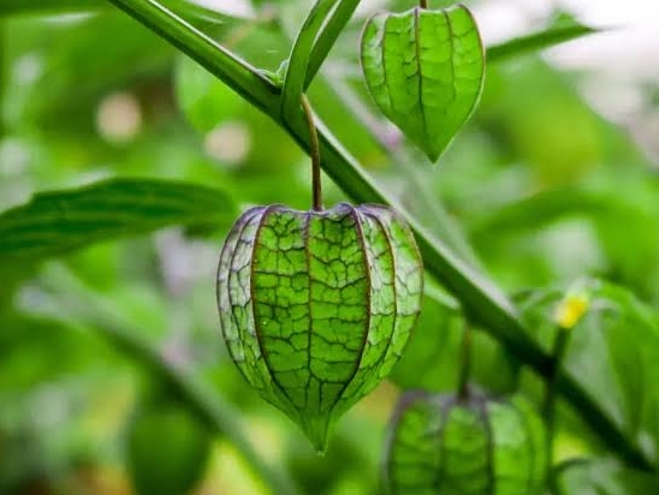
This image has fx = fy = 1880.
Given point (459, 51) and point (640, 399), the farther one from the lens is point (640, 399).
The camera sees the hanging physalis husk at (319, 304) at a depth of 9 in.
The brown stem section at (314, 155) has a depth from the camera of 10 in.
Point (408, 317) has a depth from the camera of 10 in.
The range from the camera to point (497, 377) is 13 in.
